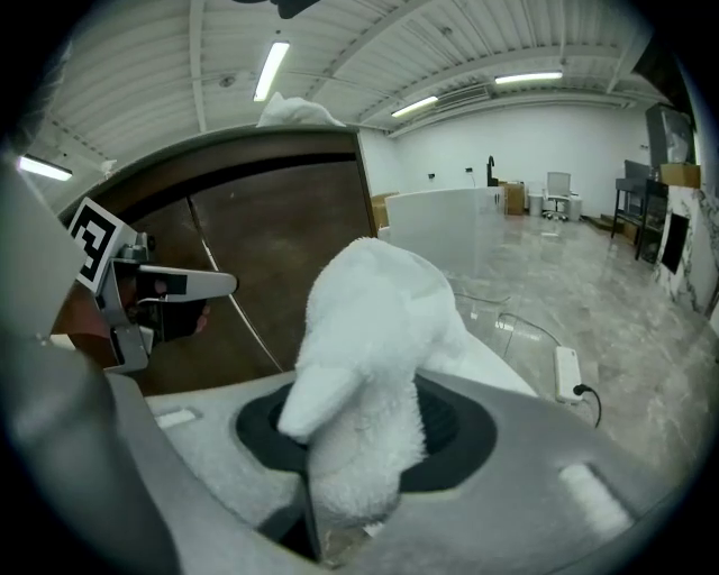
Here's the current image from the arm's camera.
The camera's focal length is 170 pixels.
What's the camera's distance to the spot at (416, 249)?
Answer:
1.295 m
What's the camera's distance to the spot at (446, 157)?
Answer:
3.752 m
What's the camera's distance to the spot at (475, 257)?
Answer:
0.960 m
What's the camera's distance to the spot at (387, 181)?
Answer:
4.738 m
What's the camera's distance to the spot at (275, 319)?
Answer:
0.350 m
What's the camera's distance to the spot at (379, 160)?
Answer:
4.382 m
